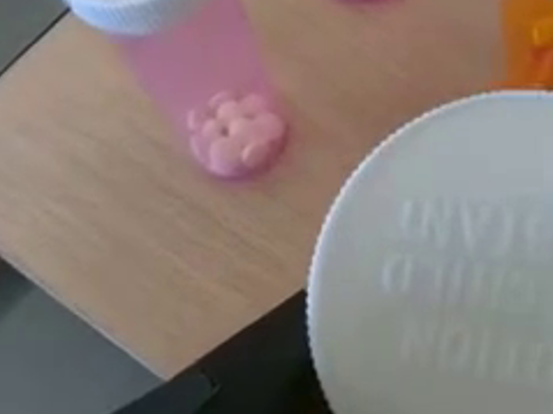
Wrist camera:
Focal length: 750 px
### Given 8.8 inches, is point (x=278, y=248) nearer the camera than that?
Yep

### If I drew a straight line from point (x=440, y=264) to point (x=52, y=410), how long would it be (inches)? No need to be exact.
6 inches

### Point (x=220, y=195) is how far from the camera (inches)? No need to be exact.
7 inches

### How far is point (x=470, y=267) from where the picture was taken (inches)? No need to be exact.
3 inches

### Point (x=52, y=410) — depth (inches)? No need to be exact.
8 inches

